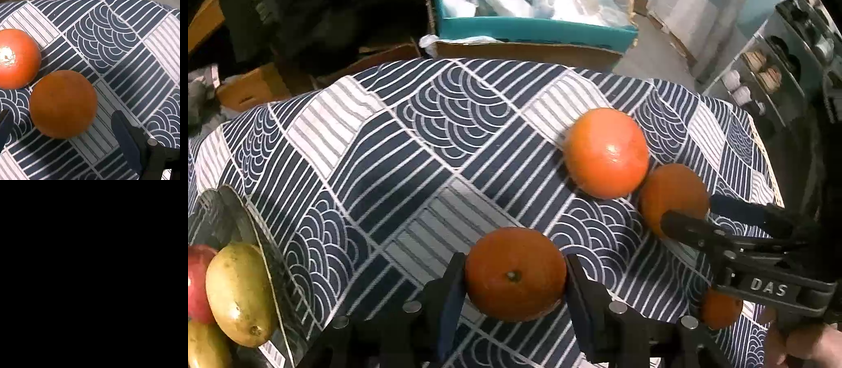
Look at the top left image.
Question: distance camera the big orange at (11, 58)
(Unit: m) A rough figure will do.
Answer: about 0.12 meters

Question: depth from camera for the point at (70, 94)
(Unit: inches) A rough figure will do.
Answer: about 4 inches

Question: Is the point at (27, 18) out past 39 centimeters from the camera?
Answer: no

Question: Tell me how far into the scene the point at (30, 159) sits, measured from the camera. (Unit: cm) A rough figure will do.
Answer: about 14 centimeters

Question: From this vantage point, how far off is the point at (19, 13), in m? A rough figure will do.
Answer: about 0.16 meters

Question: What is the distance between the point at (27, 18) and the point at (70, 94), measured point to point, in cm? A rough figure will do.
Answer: about 13 centimeters

